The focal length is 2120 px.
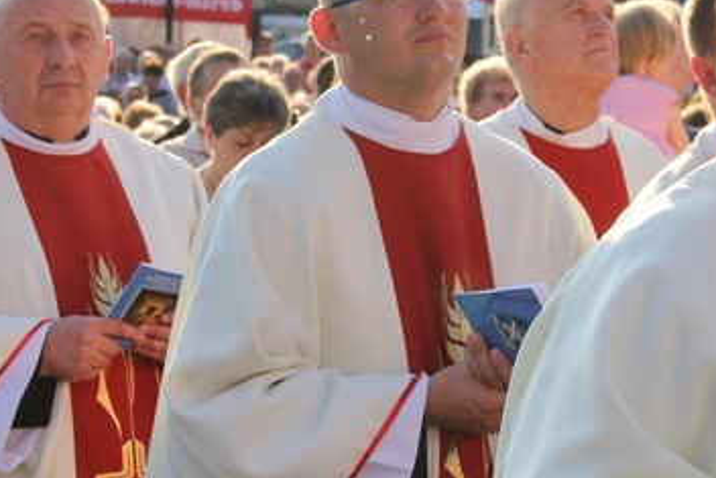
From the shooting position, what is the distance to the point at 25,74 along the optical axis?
18.7 ft

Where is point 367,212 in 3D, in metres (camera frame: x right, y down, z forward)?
(0.02, -0.06, 4.62)

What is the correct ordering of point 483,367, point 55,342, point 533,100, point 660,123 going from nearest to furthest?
point 483,367
point 55,342
point 533,100
point 660,123

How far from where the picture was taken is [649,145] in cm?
681

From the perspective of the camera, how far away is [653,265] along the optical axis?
302 cm

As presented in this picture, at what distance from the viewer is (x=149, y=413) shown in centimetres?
564

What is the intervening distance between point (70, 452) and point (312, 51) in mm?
13464

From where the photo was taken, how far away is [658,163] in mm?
6780

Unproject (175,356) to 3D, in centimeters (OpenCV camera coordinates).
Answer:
(-38, 25, 446)

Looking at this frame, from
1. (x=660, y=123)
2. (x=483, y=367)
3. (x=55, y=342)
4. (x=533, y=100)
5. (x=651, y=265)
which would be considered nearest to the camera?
(x=651, y=265)

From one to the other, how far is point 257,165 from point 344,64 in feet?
1.20

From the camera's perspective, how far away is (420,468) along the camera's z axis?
4.34m

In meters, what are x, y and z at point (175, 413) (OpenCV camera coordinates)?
(-0.38, 0.36, 4.43)

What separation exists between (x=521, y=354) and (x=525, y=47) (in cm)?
323

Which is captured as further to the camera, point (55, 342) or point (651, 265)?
point (55, 342)

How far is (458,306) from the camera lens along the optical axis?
4.20m

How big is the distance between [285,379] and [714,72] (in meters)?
1.67

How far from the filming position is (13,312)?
220 inches

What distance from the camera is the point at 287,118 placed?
688 cm

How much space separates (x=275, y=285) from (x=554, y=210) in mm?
782

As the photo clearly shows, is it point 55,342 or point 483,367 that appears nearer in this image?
point 483,367

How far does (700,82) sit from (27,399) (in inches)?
75.8

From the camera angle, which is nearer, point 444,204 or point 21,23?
point 444,204
